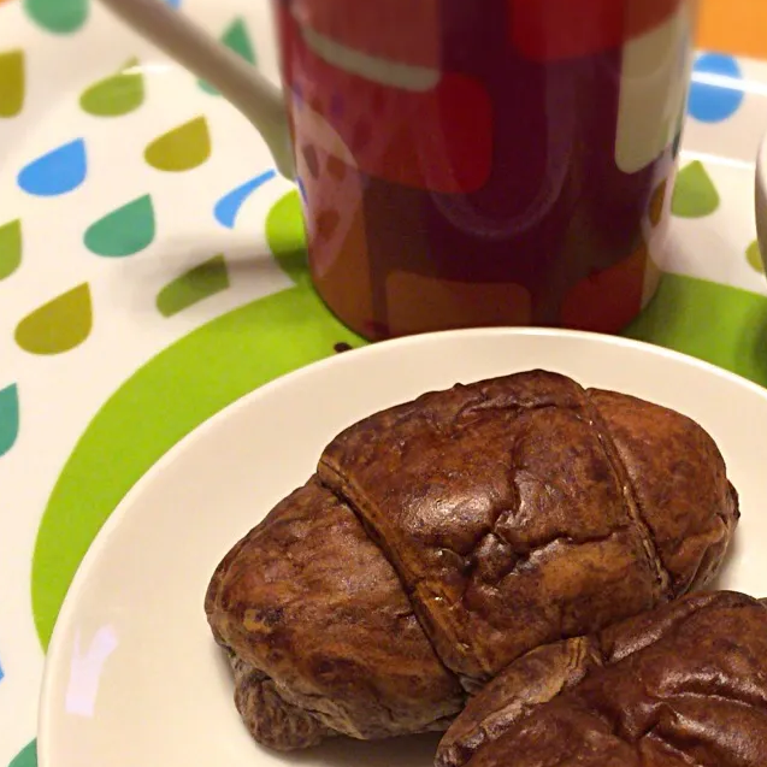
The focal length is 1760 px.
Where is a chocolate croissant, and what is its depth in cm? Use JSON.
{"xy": [461, 552], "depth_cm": 28.5}
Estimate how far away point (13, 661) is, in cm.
31.5
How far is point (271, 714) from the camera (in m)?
0.291
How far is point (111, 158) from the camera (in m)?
0.411
